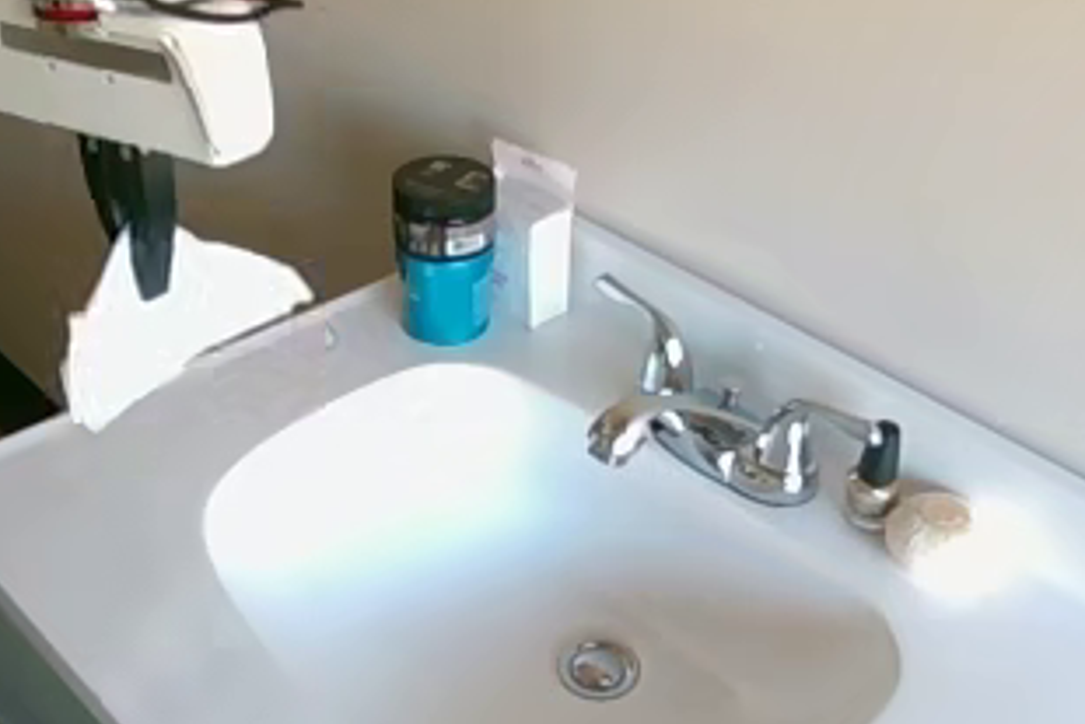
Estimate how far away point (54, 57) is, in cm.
71.6
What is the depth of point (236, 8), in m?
0.667
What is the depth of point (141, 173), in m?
0.727
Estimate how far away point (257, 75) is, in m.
0.674
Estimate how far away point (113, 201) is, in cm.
74.8
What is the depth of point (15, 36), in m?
0.732
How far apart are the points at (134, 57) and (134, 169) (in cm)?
6.8
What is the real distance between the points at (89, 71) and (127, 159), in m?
0.048
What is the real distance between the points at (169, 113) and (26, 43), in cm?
11.3
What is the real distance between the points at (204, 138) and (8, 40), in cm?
15.3
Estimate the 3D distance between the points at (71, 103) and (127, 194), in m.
0.054
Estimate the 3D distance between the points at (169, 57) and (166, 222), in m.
0.121
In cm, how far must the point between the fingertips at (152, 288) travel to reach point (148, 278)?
1.8
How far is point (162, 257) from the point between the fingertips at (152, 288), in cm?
2.4
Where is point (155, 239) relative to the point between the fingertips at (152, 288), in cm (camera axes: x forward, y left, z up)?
-2.5, -0.9, 2.5
